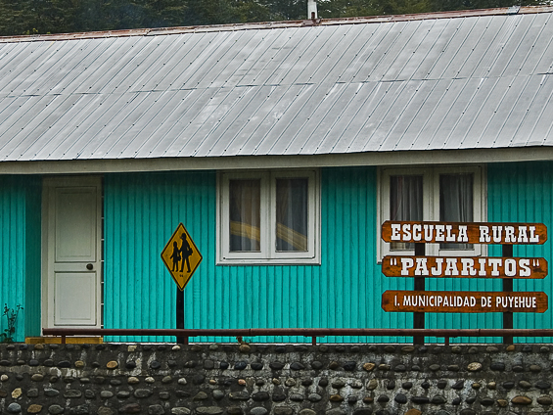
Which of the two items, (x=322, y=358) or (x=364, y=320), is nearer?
(x=322, y=358)

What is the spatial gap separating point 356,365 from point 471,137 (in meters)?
3.48

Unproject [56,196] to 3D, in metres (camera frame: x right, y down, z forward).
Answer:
(-3.09, -0.16, 17.47)

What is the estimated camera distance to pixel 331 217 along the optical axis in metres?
15.8

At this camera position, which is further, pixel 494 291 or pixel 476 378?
pixel 494 291

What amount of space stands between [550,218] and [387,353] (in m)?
3.39

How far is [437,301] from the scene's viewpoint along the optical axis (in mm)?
13147

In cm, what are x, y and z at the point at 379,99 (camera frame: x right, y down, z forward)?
(136, -143, 1648)

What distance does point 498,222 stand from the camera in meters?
14.7

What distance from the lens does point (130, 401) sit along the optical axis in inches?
522

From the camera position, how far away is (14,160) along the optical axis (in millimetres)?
16227

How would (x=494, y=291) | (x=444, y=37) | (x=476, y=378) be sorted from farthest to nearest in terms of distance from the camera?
(x=444, y=37), (x=494, y=291), (x=476, y=378)

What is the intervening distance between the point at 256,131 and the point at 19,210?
3.53 m

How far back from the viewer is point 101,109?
1765 centimetres

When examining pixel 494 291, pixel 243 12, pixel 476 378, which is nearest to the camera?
pixel 476 378

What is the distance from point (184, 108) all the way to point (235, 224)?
2027 mm

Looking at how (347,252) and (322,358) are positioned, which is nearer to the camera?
(322,358)

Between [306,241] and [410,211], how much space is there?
4.50ft

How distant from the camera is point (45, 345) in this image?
13.6 meters

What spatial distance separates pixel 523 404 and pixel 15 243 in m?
7.64

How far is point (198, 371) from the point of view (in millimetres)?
13182

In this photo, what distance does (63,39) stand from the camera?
20950 millimetres

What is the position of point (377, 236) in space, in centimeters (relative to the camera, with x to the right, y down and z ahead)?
(126, 36, 1563)
